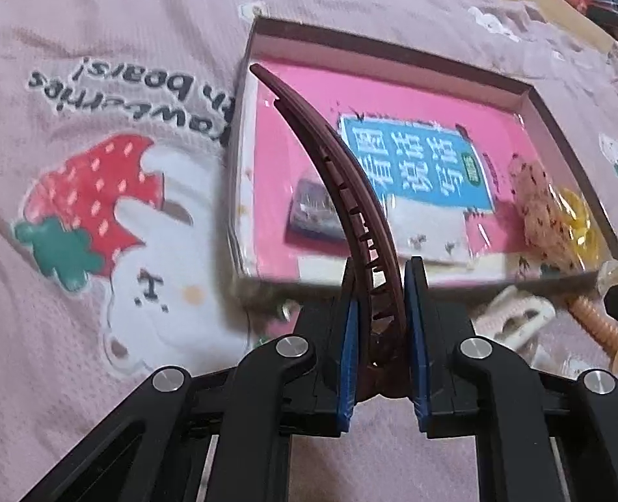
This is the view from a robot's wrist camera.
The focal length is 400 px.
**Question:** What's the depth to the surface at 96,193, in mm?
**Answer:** The depth is 217 millimetres.

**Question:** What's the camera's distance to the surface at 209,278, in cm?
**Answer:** The surface at 209,278 sits about 21.4 centimetres away.

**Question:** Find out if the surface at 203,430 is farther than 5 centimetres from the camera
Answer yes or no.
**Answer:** yes

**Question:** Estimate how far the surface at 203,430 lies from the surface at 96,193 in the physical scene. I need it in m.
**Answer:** Estimated: 0.190 metres.

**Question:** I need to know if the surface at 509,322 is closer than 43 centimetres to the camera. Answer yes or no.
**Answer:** yes

